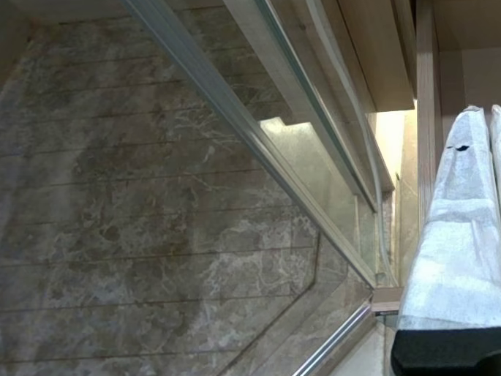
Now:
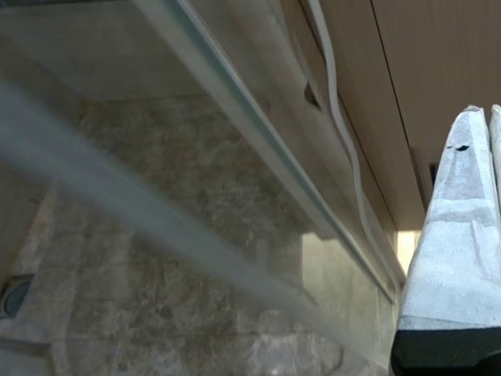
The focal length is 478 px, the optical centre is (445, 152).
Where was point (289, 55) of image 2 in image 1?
out of view
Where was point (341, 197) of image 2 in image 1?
out of view
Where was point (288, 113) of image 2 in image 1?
out of view
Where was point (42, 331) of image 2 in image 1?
out of view
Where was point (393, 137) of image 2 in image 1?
out of view
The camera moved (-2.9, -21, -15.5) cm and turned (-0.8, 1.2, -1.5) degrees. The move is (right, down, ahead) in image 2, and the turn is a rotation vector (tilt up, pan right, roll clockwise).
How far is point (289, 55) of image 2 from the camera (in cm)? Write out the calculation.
Match in image 1: out of view, so can't triangulate
Depth by eye ≈ 38.1 cm
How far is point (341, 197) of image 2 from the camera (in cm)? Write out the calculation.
Match in image 1: out of view, so can't triangulate
Depth by eye ≈ 56.8 cm
